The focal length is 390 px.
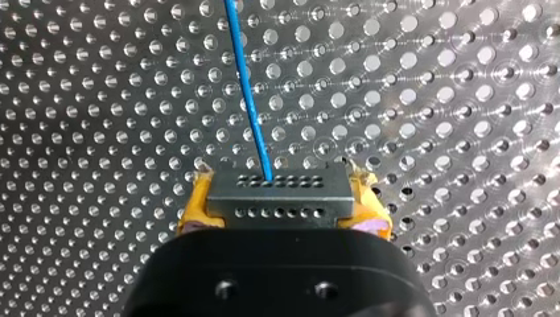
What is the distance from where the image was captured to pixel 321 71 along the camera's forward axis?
0.24 metres

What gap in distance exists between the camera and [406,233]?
25.5cm

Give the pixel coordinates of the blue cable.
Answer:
[247,93]

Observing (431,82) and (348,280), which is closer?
(348,280)

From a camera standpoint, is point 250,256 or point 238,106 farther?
point 238,106

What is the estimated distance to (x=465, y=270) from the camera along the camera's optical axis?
0.826ft

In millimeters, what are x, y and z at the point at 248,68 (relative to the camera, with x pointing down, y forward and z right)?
(-61, 252, -19)

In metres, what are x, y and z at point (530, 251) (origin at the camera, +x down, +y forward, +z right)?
(0.053, 0.237, 0.151)

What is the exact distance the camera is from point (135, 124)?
291mm

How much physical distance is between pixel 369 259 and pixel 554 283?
0.736 feet

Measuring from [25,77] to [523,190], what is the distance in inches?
13.84

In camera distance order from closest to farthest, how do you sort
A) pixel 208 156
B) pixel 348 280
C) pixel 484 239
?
1. pixel 348 280
2. pixel 484 239
3. pixel 208 156

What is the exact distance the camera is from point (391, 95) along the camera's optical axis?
0.23 meters

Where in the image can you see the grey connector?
(278, 193)

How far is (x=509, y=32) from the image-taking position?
0.686ft

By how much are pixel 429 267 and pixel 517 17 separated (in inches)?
6.10

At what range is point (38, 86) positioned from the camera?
0.30 m

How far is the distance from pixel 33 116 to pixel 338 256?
31.7cm

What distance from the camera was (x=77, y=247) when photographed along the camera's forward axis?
339 millimetres
